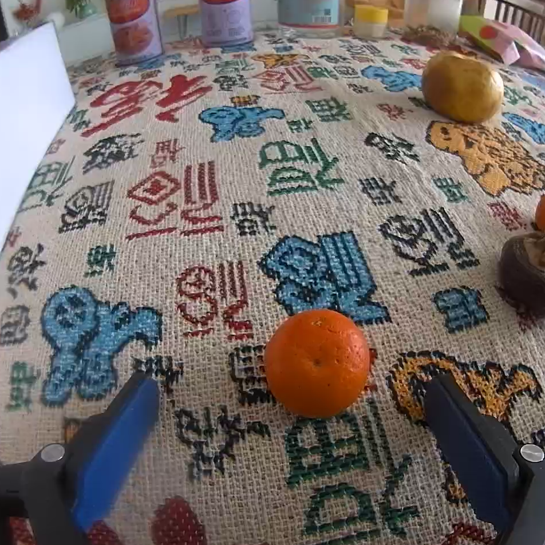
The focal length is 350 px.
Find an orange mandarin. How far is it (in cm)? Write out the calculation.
Pixel: (316, 362)
Opposite edges: (318, 309), (318, 418)
Size in pixels = 418 - 309 = 109 px
Physical size ≈ 3.2 cm
Distance = focal length * physical size / size in pixels = 350 * 3.2 / 109 = 10.3 cm
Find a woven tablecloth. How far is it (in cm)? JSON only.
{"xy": [321, 156], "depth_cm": 19.8}
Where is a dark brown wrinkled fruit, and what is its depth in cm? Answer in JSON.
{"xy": [534, 277], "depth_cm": 11.7}
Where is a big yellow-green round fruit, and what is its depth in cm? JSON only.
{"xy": [463, 85], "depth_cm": 20.6}
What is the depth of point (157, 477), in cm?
9.6
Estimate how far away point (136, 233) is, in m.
0.16
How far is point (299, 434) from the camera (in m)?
0.11
